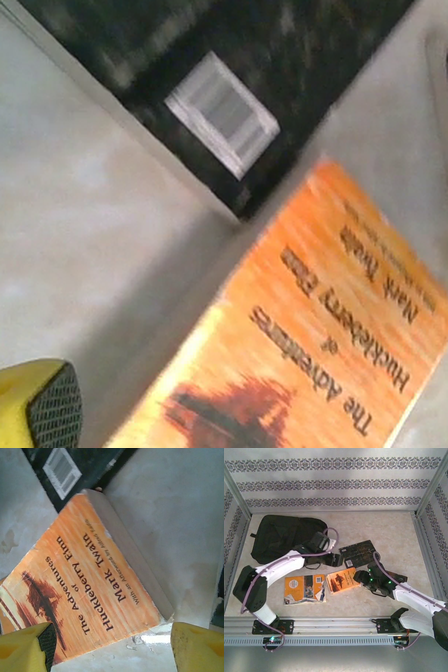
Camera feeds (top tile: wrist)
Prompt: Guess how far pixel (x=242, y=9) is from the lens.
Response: 22.6 centimeters

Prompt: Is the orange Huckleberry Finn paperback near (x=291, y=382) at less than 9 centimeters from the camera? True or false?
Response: false

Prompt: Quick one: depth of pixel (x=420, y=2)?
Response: 28.3 centimeters

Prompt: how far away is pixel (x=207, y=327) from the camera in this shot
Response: 20.2 centimeters

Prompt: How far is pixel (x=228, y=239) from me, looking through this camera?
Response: 23.2 centimeters

